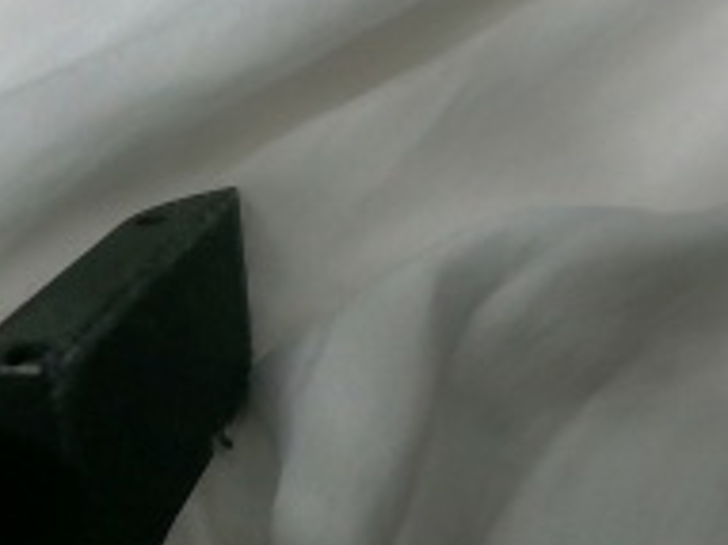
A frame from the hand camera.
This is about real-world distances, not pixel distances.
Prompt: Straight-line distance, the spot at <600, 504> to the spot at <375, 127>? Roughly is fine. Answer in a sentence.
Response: Between the spot at <600, 504> and the spot at <375, 127>, the distance is 69 mm.

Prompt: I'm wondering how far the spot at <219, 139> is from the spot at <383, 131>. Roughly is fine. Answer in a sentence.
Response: The direct distance between the spot at <383, 131> and the spot at <219, 139> works out to 27 mm.

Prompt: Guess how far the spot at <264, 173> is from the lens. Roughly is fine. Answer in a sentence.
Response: In this image, the depth of the spot at <264, 173> is roughly 132 mm.

